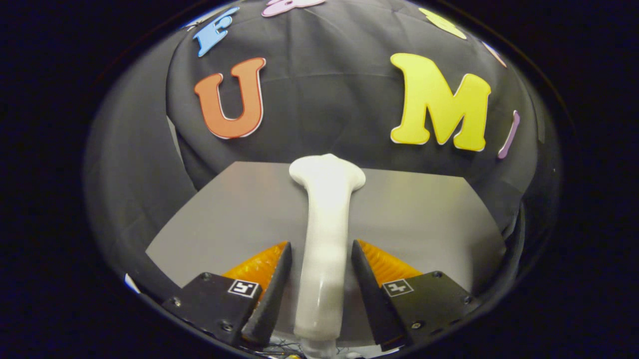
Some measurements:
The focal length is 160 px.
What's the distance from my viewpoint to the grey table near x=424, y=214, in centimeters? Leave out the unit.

16.2

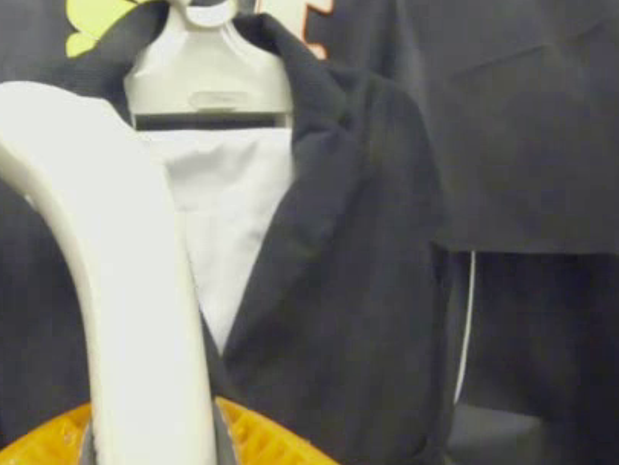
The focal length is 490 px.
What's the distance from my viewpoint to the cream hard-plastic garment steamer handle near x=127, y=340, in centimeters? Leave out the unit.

10.5

